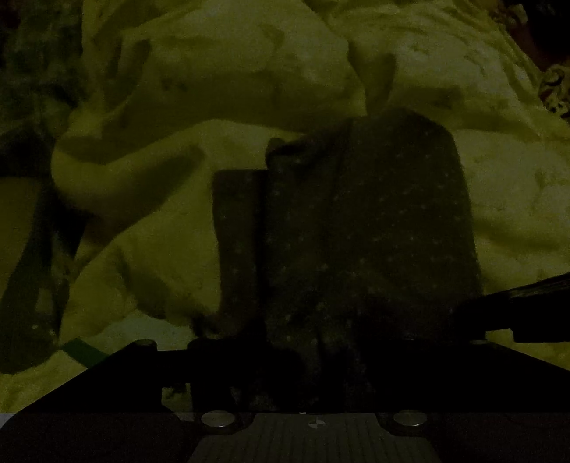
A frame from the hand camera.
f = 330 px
Operator: Do you think the point at <277, 30> or the pale leaf-printed bedcover seen at <520, 192> is closer to the camera?
Robot: The pale leaf-printed bedcover seen at <520, 192>.
Operator: For the point at <483, 183> and the point at <160, 321>, whose distance to the camera is larger?
Robot: The point at <483, 183>.
Operator: The point at <350, 199> — depth?
Robot: About 200 mm.
Operator: Estimate the camera's range to the point at <407, 250>.
Robot: About 189 mm.
